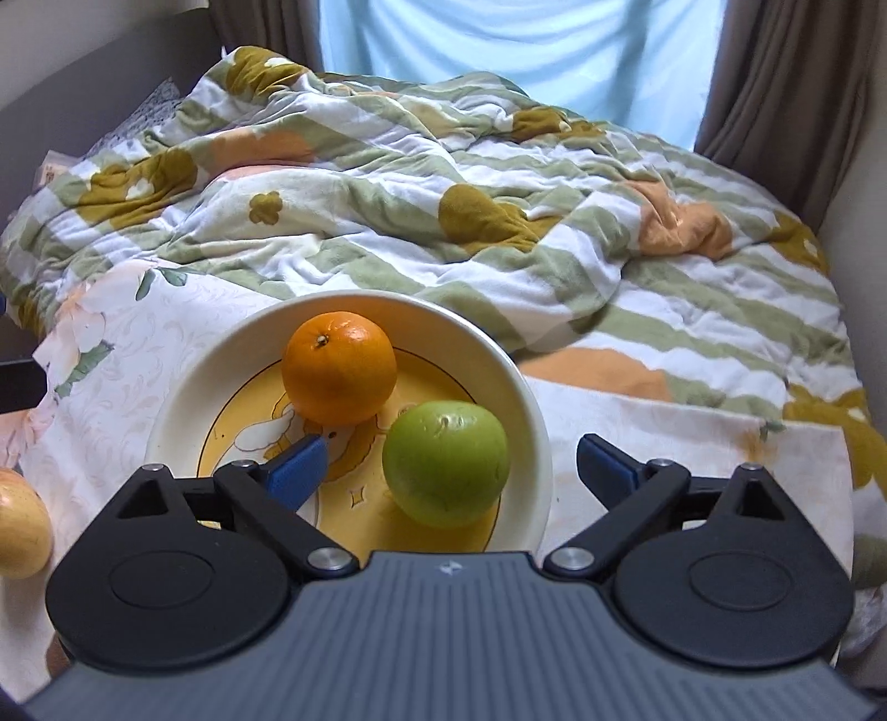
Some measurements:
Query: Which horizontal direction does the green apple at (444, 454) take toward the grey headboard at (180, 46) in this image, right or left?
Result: left
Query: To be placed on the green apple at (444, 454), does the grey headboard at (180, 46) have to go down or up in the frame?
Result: down
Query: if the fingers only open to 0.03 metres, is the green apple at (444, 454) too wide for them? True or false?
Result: True
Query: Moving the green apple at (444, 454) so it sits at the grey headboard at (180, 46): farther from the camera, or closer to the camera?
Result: farther
